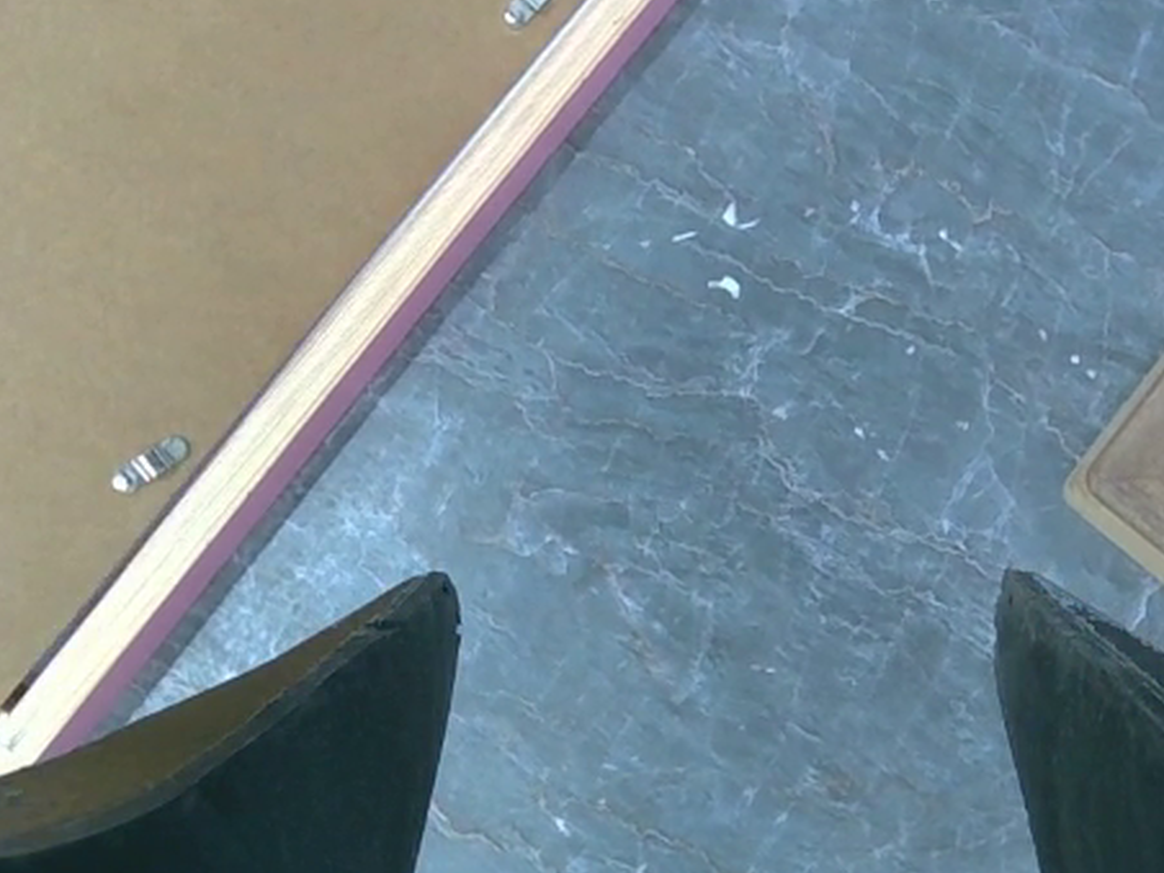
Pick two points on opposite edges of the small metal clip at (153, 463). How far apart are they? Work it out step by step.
Actual span ≈ 2.4 cm
Opposite edges: (116, 488), (187, 441)
Apparent span = √((187 - 116)² + (488 - 441)²) = 85 px
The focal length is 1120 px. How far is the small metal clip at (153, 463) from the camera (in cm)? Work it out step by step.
Depth = focal length · actual span / apparent span = 1120 · 2.4 / 85 = 31.6 cm
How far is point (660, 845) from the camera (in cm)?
33.5
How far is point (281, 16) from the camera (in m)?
0.339
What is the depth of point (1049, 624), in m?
0.125
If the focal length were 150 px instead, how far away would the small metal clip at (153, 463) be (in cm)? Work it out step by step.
Depth = focal length · actual span / apparent span = 150 · 2.4 / 85 = 4.2 cm
